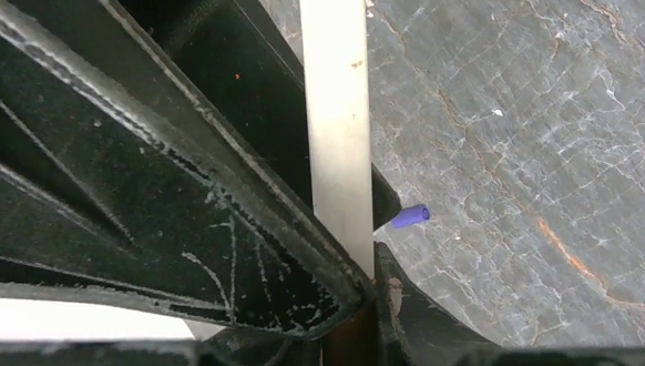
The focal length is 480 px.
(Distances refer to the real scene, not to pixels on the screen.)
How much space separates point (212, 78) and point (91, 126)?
4.8 centimetres

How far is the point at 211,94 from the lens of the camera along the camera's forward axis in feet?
0.386

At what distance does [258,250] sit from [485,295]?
334 millimetres

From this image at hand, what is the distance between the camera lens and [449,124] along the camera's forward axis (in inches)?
12.71

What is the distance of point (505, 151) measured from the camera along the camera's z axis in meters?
0.308

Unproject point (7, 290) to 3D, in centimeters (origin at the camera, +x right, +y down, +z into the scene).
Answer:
(-5.2, 1.8, 8.2)

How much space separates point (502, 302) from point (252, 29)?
1.060 feet

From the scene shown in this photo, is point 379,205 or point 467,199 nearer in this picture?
point 379,205

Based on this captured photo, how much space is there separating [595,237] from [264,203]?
0.963 feet

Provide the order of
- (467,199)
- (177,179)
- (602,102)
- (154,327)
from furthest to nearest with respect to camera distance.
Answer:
(154,327), (467,199), (602,102), (177,179)

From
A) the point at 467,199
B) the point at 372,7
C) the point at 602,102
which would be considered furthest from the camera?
the point at 467,199

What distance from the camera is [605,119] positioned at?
0.265 meters

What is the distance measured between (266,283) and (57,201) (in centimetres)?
3.5

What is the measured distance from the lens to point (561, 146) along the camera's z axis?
28.6 centimetres

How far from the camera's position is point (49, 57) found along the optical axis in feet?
0.209

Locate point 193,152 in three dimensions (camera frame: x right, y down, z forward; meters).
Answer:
(-0.019, -0.004, 0.072)

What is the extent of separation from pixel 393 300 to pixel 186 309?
3.9cm

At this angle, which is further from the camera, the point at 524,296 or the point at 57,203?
the point at 524,296

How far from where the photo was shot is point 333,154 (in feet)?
0.310

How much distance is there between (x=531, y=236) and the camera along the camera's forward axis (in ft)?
1.066

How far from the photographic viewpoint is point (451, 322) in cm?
8.4

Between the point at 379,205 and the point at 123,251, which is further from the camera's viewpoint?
the point at 379,205

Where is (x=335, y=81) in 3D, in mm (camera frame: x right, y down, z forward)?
(3, -19, 92)
